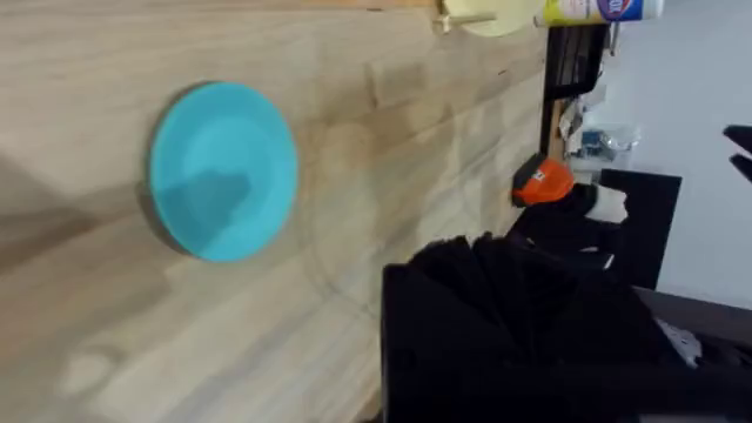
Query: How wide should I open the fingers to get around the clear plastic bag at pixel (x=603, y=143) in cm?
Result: ~19.1 cm
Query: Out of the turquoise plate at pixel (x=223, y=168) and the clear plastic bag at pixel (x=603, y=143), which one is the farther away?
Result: the clear plastic bag
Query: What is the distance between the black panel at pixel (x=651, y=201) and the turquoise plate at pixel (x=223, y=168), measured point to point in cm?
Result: ~249.0 cm
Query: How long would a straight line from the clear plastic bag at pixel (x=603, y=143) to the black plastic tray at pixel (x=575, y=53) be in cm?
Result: ~125.6 cm
